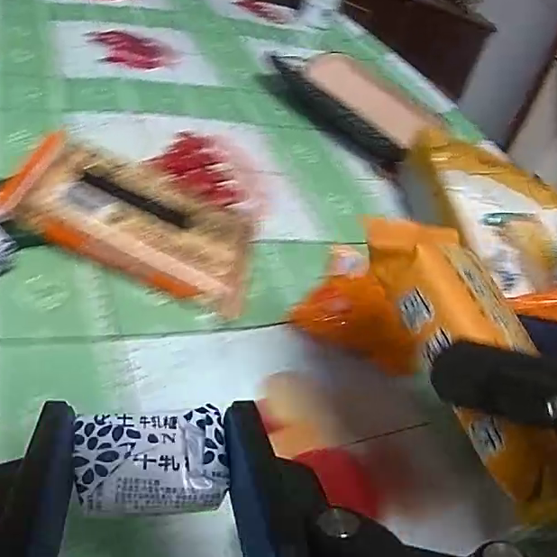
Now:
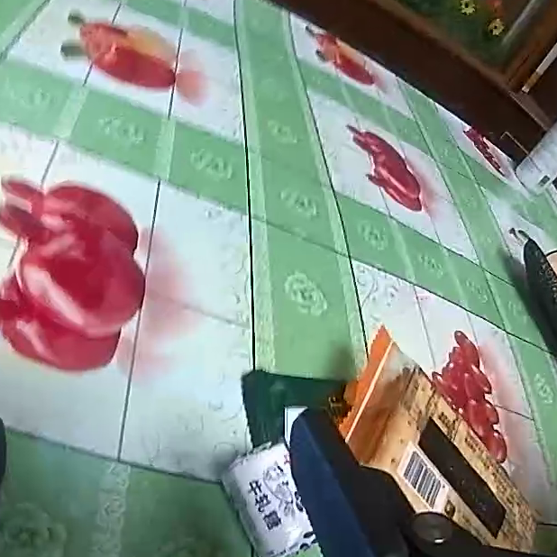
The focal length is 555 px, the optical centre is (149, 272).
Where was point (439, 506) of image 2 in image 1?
[105, 214]
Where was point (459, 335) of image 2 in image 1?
[184, 133]
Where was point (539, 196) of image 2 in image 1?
[328, 29]
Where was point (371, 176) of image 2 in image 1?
[106, 58]
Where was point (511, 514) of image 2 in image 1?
[202, 217]
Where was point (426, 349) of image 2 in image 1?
[145, 147]
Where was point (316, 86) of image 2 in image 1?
[59, 16]
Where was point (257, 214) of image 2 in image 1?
out of view
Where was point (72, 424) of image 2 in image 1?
out of view
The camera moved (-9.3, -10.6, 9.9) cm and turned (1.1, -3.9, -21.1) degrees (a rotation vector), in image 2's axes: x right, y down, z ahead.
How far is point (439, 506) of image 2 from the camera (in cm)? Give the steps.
Match in image 1: (105, 214)
Lens distortion: too large to triangulate
Depth ≈ 16.0 cm
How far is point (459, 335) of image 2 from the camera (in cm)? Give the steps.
Match in image 1: (184, 133)
Lens distortion: too large to triangulate
Depth ≈ 27.9 cm
